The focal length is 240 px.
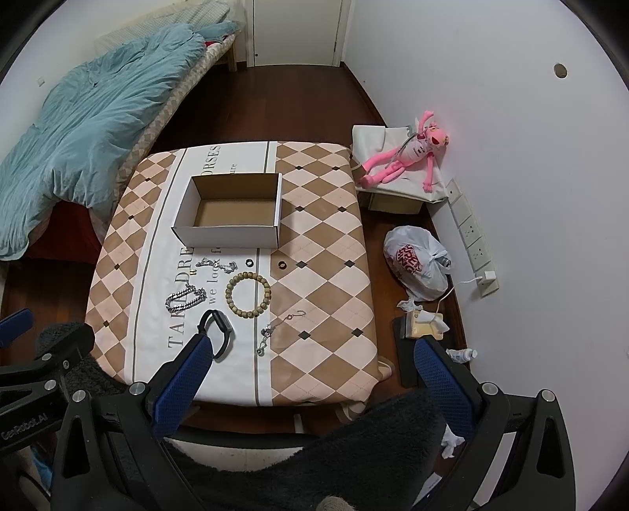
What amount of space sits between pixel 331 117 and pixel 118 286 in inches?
59.47

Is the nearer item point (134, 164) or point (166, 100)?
point (134, 164)

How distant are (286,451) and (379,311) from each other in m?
0.62

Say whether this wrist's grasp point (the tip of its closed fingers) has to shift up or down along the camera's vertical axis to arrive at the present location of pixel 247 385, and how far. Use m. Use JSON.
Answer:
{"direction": "down", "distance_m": 0.140}

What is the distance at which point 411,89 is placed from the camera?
878 millimetres

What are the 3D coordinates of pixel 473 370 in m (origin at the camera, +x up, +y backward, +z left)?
(-0.372, -0.677, -0.579)

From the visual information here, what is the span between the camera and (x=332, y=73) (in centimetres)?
175.5

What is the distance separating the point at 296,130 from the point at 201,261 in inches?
46.45

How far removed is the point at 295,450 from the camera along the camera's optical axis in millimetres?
305

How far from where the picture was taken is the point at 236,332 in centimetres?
35.7

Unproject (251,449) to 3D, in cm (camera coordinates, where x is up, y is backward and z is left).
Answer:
(-29.1, -29.9, 9.8)

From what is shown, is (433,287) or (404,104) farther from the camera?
(404,104)

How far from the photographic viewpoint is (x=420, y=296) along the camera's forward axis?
0.84m

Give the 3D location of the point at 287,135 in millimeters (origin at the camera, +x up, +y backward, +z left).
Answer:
(758, -1239, 145)

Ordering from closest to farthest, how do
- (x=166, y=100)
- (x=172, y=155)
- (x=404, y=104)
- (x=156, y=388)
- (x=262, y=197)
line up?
(x=156, y=388)
(x=262, y=197)
(x=172, y=155)
(x=166, y=100)
(x=404, y=104)

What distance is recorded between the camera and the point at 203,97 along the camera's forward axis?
1435 millimetres

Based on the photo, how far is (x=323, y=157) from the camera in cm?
53.4

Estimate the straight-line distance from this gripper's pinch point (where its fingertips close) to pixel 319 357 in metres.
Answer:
0.24

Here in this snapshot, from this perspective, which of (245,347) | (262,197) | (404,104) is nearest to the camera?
(245,347)

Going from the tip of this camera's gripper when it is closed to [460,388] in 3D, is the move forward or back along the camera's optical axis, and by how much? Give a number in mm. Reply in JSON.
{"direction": "back", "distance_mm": 63}

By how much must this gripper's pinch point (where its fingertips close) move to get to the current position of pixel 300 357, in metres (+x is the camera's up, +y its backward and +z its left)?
(-0.100, -0.221, 0.020)

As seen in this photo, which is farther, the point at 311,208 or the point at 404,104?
the point at 404,104

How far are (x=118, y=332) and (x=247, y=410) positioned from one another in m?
0.50

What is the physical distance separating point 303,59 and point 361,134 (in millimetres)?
1684

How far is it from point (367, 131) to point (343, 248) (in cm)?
82.5

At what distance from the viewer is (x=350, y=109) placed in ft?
4.72

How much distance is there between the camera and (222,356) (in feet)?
1.11
